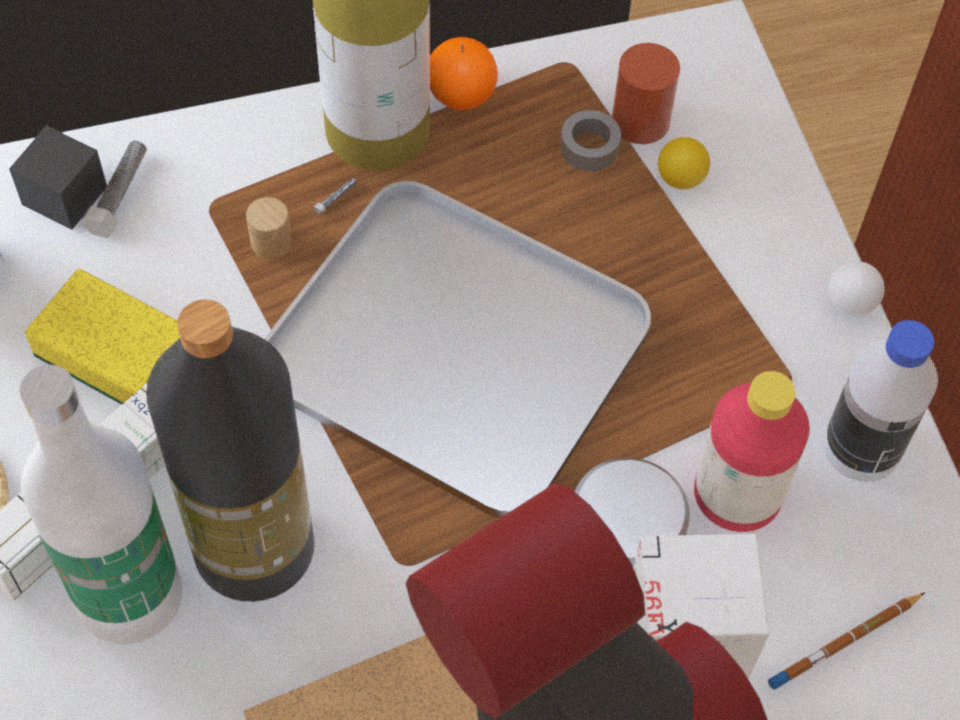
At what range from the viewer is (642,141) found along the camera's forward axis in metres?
1.439

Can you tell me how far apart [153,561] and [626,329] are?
0.421 metres

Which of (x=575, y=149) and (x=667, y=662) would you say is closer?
(x=667, y=662)

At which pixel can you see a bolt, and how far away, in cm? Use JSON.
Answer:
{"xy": [333, 197], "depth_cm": 140.0}

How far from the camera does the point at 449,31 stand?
73.59 inches

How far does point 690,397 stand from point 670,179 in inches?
7.49

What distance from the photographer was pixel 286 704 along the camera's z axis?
1172mm

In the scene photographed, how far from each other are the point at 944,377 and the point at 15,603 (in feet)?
3.357

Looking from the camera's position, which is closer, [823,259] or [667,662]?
[667,662]

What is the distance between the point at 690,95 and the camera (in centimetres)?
147.2

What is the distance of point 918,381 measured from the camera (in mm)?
1184

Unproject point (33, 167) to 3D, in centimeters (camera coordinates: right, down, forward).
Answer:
(-35.1, -15.1, 135.9)

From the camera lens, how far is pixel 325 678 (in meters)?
1.182

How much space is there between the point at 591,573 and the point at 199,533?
494 millimetres

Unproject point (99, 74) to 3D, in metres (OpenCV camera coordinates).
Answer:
(-0.392, -0.294, 1.780)

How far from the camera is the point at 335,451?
129.4 centimetres

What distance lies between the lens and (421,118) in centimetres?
139.8
